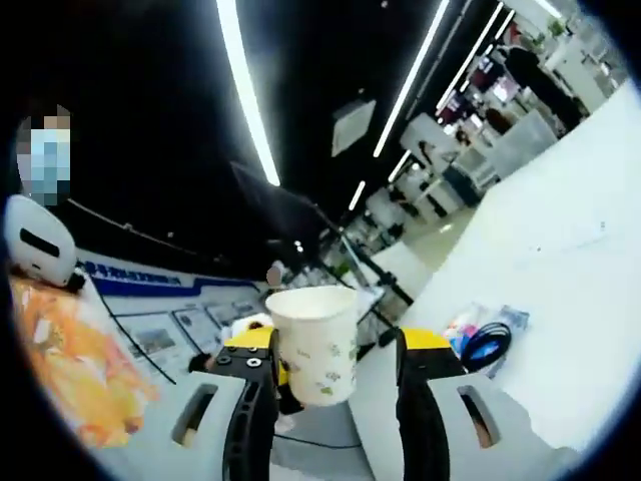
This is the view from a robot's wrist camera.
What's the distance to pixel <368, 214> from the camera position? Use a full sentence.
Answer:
Pixel <368, 214> has a depth from the camera of 5354 millimeters.
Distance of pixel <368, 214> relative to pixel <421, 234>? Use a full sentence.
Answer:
In the real scene, pixel <421, 234> and pixel <368, 214> are separated by 1472 millimeters, point to point.
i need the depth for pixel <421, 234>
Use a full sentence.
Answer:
From the lens, pixel <421, 234> is about 5120 millimeters away.
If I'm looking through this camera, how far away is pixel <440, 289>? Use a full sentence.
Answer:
Pixel <440, 289> lies at roughly 678 millimeters from the camera.
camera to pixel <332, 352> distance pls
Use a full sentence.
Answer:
Pixel <332, 352> has a depth from the camera of 109 millimeters.
